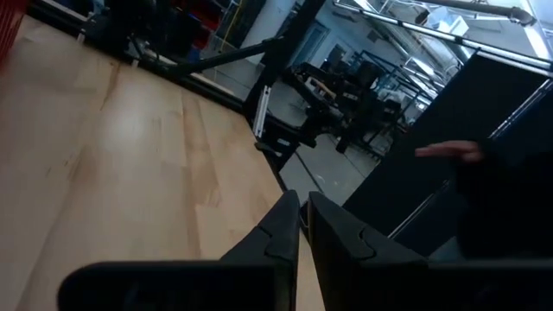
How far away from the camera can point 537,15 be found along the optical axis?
3.035m

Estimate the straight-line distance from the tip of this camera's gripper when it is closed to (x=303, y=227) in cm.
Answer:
39.2

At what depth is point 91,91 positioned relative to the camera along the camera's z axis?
45.4 centimetres

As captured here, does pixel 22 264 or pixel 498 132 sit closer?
pixel 22 264

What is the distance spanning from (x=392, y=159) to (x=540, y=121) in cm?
92.7

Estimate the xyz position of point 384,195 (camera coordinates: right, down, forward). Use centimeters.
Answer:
(85.5, 30.3, 225.6)

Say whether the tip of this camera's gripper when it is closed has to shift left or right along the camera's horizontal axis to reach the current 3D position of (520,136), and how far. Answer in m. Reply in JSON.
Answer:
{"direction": "right", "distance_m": 1.467}

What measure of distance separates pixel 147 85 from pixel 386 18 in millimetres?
5367

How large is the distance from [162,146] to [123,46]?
13.52 inches

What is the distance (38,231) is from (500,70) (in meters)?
2.437

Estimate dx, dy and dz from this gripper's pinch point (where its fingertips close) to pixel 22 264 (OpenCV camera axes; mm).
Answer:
(-204, 61, 100)

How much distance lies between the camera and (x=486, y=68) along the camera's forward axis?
6.361 ft

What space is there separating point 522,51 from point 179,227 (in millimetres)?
4700

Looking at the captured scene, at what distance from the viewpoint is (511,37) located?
361.9 centimetres

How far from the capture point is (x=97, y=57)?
22.39 inches

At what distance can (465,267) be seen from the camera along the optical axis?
0.114ft

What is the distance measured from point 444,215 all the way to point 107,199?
2.066m

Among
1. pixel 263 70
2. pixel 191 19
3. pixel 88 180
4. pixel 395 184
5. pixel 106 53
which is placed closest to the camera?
pixel 88 180

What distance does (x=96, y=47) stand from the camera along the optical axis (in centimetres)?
60.5

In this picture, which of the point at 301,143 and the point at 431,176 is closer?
the point at 301,143

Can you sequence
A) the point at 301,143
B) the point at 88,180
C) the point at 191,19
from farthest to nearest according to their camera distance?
the point at 191,19 > the point at 301,143 > the point at 88,180

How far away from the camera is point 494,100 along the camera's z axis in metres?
1.825

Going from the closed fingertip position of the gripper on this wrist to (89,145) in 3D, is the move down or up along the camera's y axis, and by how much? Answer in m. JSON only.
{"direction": "up", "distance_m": 0.035}

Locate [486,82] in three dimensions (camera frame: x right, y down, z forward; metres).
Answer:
(1.432, -0.522, 1.907)

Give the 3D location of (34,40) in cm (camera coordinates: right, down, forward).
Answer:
(-42.2, -20.4, 47.9)

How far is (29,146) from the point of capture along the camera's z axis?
29.7 centimetres
